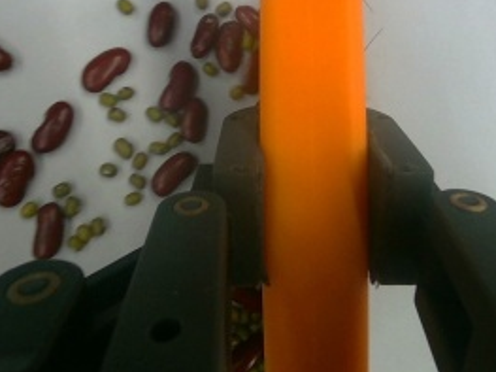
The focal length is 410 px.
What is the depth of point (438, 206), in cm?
6.8
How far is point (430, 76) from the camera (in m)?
0.172
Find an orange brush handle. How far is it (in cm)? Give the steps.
Position in the image: (312, 38)
Endpoints: (263, 147), (364, 146)
Size in the image = √((364 − 263)² + (147 − 146)²) = 101 px
Physical size ≈ 1.8 cm
Depth = focal length × physical size ÷ size in the image = 410 × 1.8 ÷ 101 = 7.3 cm
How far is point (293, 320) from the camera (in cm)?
7.5
